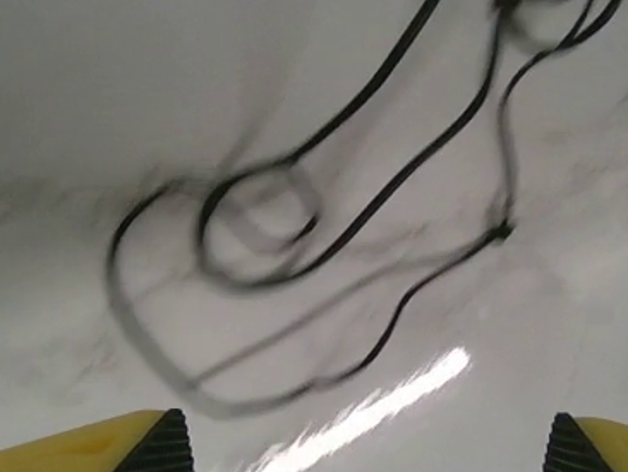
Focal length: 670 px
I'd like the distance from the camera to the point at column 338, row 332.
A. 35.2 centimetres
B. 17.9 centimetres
B. 17.9 centimetres
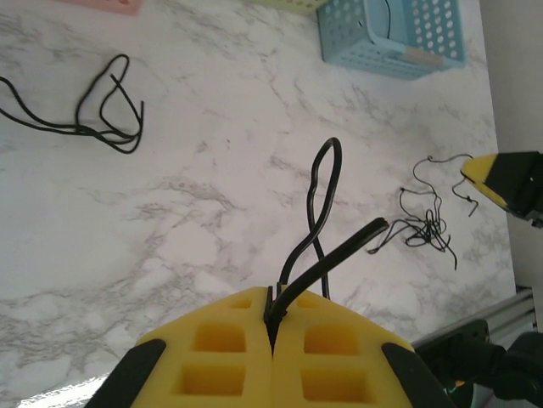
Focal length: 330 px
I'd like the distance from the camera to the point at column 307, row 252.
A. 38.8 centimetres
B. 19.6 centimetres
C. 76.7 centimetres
A. 38.8 centimetres
